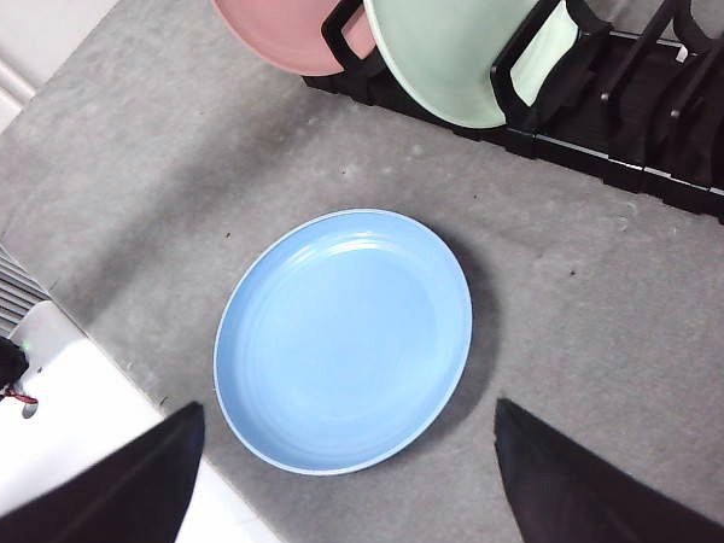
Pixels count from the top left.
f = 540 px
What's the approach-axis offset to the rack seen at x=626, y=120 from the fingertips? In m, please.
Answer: 0.271 metres
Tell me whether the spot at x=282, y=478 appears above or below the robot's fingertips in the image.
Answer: below
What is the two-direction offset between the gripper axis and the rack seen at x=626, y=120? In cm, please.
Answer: 18.3 centimetres to the right, 4.5 centimetres up
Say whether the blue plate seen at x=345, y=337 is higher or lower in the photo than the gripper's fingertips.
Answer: higher
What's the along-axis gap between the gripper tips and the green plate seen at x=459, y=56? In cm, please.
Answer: 32.4 centimetres
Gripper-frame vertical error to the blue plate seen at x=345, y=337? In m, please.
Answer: 0.106 metres down
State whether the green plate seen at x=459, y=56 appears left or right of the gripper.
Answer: right
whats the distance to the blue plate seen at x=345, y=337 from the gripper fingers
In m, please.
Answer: 0.275 metres
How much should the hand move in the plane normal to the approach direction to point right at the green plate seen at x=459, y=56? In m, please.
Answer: 0.080 metres to the right, 0.086 metres up
